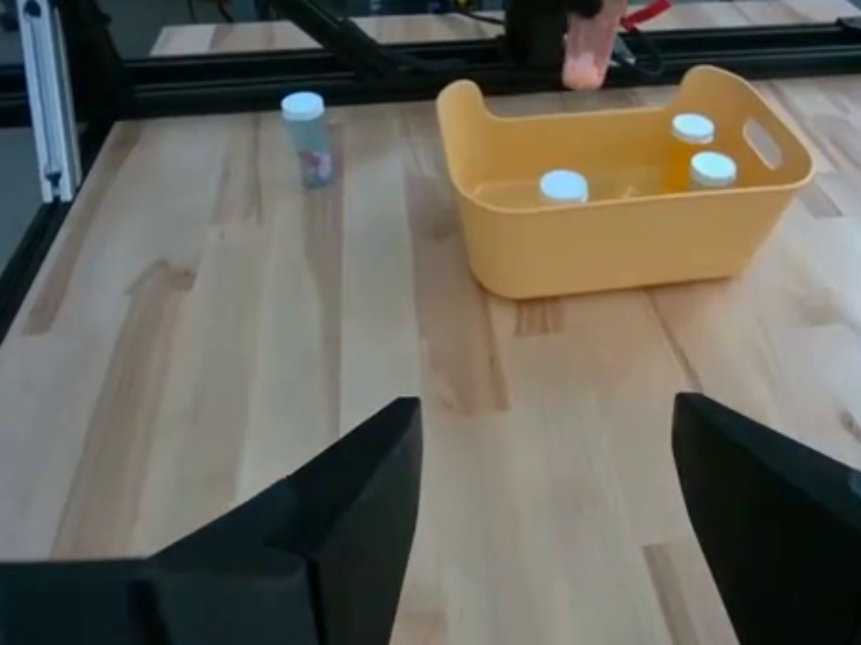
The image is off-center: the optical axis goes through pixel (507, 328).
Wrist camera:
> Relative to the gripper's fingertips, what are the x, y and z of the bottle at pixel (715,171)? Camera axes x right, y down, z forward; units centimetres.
(11.1, -10.5, 24.6)
